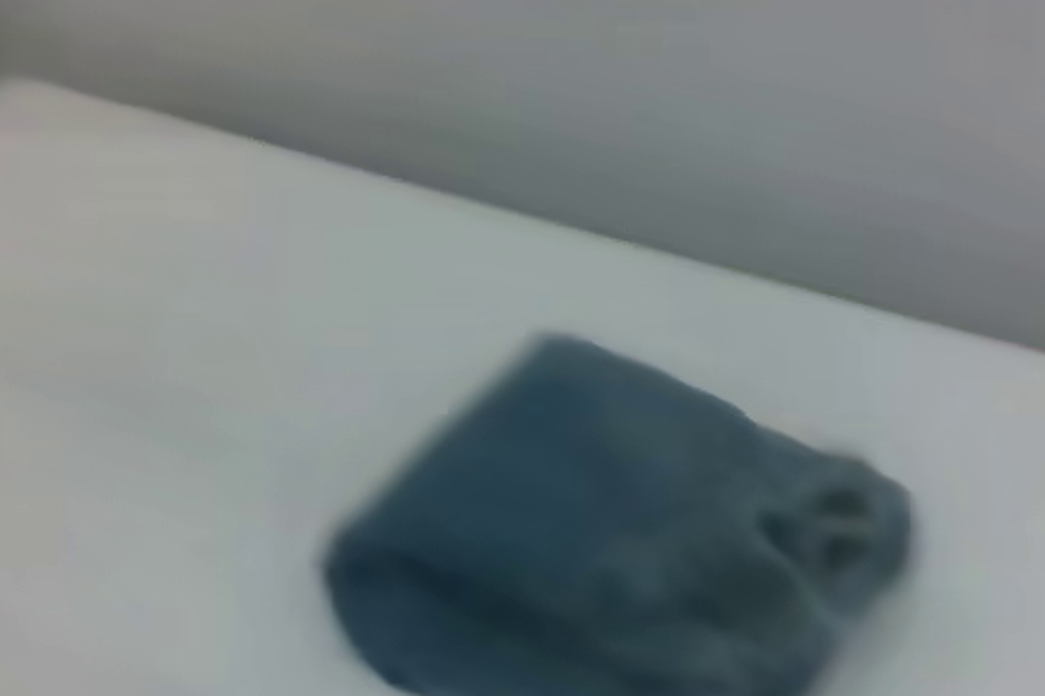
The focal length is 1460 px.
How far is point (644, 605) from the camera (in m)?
0.672
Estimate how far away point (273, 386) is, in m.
0.872
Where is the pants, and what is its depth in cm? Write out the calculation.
Position in the image: (595, 555)
Opposite edges: (400, 471), (828, 663)
Apparent size = √((828 − 400)² + (663 − 471)²) = 469 px
Physical size ≈ 23.3 cm
Depth = focal length × physical size / apparent size = 1460 × 23.3 / 469 = 72.5 cm
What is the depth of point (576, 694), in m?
0.678
